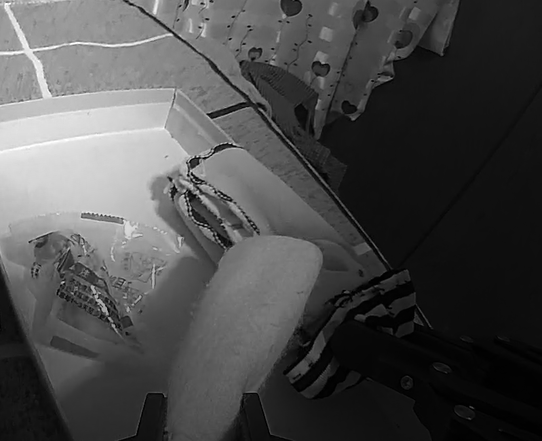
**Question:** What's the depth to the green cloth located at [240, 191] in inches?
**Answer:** Approx. 8.5in.

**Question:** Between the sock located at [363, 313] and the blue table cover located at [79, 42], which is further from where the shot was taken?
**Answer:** The blue table cover.

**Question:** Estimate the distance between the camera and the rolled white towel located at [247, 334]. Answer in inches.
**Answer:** Approx. 4.7in.

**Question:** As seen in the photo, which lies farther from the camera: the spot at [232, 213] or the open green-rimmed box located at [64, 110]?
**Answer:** The open green-rimmed box located at [64, 110].

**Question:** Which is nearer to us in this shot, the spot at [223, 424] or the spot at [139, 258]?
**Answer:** The spot at [223, 424].

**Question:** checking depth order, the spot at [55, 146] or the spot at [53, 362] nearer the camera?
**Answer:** The spot at [53, 362].

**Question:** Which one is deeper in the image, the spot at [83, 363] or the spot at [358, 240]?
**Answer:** The spot at [358, 240].

